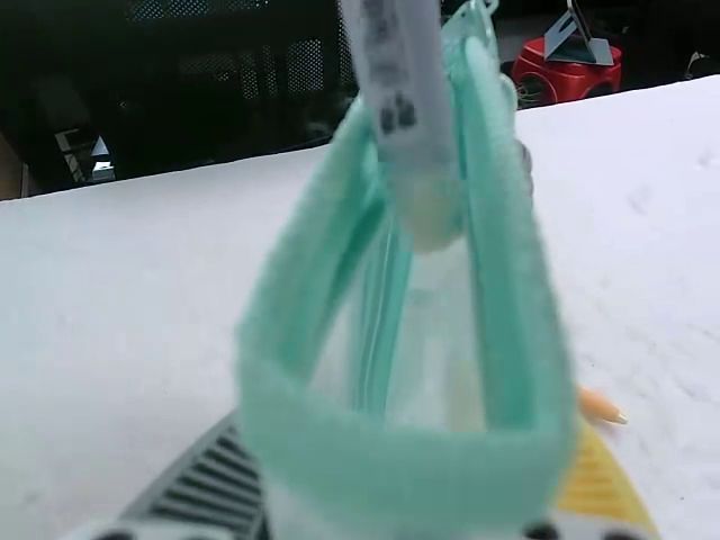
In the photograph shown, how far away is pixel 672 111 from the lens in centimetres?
54.2

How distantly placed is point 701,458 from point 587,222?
19.6 cm

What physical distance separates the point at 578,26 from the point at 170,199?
1511 millimetres

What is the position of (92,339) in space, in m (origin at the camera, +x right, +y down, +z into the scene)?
(-0.164, 0.041, 0.313)

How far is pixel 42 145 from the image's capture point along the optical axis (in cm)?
129.1

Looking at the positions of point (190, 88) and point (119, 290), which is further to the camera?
point (190, 88)

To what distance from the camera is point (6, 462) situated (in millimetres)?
254

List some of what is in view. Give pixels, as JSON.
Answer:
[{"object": "mint-green pouch", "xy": [513, 282]}]

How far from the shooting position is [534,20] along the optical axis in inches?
76.53

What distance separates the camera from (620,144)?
1.614 ft

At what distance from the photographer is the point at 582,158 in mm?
472

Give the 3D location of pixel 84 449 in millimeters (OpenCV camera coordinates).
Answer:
(-140, 90, 260)

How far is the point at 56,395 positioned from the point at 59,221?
174 millimetres

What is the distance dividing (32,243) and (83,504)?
225mm

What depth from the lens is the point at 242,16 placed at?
0.526 m

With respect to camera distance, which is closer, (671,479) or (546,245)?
(671,479)

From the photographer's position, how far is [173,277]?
1.160 ft

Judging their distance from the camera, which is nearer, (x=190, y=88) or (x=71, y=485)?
(x=71, y=485)
